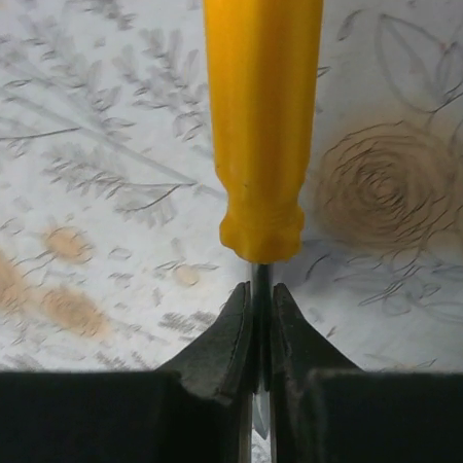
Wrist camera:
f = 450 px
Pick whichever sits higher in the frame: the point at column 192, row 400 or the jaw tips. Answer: the jaw tips
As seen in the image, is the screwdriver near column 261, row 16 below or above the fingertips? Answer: above
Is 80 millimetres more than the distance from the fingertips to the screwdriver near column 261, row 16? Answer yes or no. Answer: no
